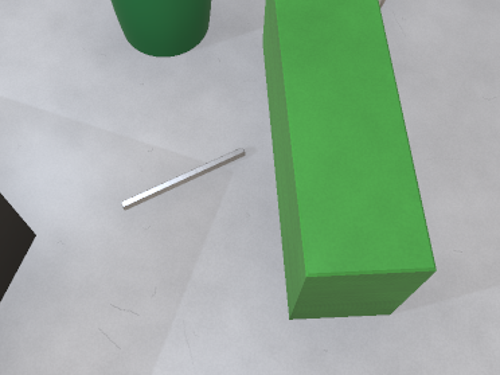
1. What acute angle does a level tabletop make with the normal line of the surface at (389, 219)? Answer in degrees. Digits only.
90
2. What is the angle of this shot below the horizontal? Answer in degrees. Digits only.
65
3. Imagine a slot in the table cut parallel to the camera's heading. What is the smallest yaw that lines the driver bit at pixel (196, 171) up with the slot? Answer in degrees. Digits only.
58
